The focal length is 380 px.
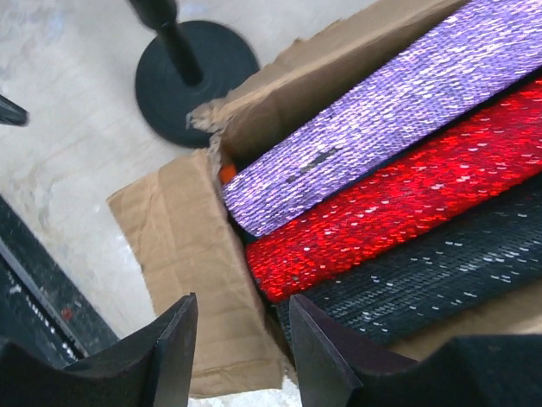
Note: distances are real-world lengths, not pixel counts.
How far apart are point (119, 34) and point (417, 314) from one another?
33.4 centimetres

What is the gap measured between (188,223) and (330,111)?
0.294ft

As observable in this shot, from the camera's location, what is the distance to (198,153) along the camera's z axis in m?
0.183

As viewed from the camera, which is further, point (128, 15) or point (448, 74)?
point (128, 15)

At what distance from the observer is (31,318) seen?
0.324 meters

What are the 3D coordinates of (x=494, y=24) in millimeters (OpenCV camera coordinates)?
(94, -75, 163)

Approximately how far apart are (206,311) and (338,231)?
0.076 metres

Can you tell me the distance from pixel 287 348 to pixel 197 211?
8.2 centimetres

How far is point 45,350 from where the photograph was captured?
320 millimetres

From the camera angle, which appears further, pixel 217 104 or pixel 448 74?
pixel 217 104

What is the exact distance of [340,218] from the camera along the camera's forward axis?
0.598ft

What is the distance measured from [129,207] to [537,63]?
201 mm

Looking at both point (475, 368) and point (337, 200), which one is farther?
point (337, 200)

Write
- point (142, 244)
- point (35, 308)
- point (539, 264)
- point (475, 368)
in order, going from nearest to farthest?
point (475, 368) → point (539, 264) → point (142, 244) → point (35, 308)

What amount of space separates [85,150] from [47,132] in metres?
0.043

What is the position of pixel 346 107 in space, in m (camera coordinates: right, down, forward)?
(0.036, -0.046, 0.182)

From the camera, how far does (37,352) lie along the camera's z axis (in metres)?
0.320

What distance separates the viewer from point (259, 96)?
0.188 meters

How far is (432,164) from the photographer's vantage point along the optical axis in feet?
0.588

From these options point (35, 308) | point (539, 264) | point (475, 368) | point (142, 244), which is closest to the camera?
point (475, 368)

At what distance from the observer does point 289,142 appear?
0.626 ft

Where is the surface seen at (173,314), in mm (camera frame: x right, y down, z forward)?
(-30, 33, 111)

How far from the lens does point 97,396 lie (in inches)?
1.80
